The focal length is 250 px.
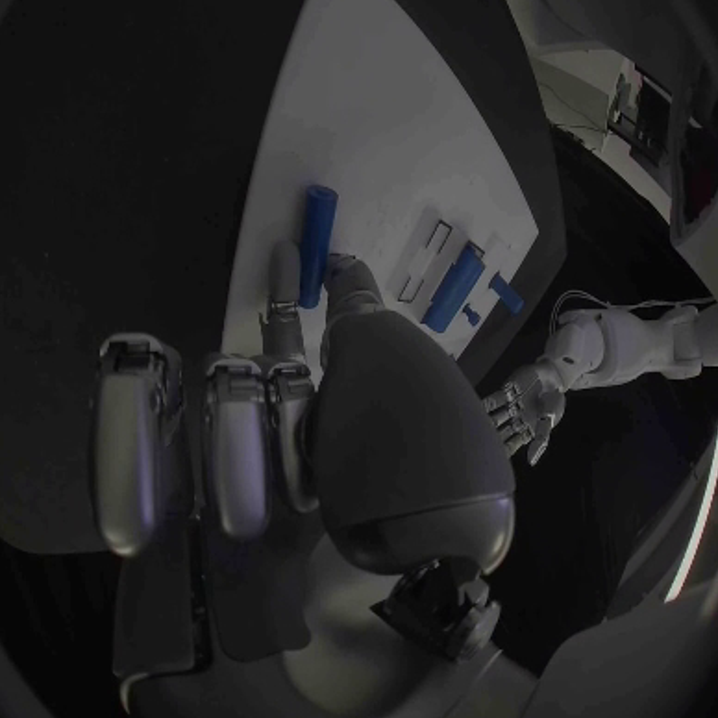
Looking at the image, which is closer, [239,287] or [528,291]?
[239,287]

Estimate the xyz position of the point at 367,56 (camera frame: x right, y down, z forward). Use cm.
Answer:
(0.7, -10.3, 7.5)

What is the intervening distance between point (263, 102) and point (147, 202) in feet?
0.188

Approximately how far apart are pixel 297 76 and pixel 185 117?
0.045 metres

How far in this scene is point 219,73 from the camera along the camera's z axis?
0.055 metres

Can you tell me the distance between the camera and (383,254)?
159 mm

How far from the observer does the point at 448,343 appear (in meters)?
0.321

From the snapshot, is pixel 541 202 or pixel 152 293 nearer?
pixel 152 293

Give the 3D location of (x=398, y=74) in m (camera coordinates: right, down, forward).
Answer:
(0.023, -0.107, 0.087)

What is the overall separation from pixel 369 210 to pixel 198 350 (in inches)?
4.66

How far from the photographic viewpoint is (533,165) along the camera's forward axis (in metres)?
0.199

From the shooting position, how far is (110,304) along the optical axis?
0.255 ft

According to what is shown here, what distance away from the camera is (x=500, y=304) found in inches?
15.25

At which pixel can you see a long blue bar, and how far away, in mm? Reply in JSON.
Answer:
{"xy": [319, 245], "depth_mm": 110}

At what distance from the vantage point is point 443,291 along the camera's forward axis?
0.191 meters

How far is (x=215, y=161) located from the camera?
0.244 feet

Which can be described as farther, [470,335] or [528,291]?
[528,291]

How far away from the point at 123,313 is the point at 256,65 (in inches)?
4.30
